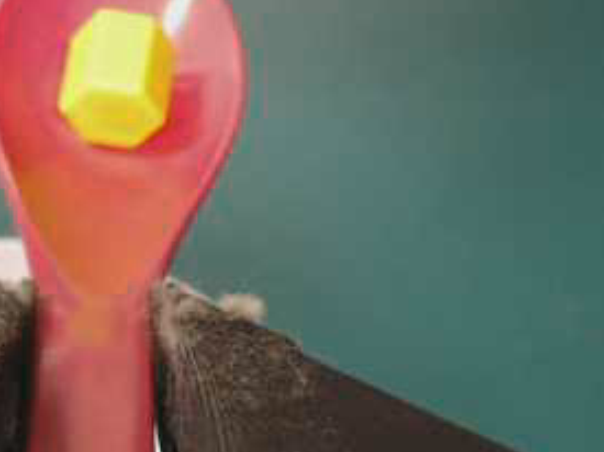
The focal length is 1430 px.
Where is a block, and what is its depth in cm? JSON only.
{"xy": [115, 93], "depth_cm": 17.9}
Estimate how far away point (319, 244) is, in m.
0.45
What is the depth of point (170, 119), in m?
0.19
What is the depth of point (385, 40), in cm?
51.1
